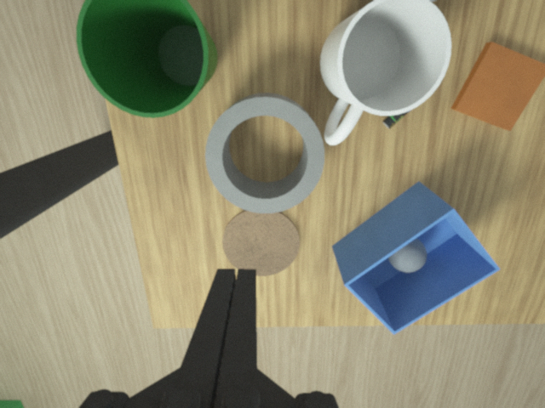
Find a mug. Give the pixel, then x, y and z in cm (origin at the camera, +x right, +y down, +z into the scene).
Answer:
[384, 61], at (10.2, -13.1, 29.9)

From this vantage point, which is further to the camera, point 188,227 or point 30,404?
point 30,404

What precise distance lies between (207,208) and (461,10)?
0.304m

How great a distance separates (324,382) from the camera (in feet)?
4.448

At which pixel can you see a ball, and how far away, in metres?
(410, 257), 0.337 metres

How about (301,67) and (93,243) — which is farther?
(93,243)

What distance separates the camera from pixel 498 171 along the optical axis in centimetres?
34.3

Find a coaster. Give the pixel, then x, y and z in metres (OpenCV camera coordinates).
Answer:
[261,242], at (-0.013, 0.044, 0.373)

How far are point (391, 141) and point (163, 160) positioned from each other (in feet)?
0.772

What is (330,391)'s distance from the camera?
54.13 inches

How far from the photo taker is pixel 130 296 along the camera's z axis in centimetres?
119.0

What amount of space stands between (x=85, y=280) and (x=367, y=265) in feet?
3.807

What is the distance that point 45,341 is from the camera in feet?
4.187

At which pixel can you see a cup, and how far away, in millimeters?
[145, 53], 274 millimeters

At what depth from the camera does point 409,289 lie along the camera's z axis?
36.0 centimetres

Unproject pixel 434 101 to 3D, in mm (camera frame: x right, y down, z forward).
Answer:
(157, -99, 316)

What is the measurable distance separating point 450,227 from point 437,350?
1160 mm

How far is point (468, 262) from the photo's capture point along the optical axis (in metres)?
0.330

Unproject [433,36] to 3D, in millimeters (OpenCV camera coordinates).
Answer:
(113, -118, 230)

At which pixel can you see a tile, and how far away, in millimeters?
(499, 86), 302 millimeters

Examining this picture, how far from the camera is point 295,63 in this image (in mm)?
304

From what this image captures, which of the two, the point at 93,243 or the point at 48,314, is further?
the point at 48,314

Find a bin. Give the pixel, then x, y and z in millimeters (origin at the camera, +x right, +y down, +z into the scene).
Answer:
(424, 285), at (162, 87, 349)
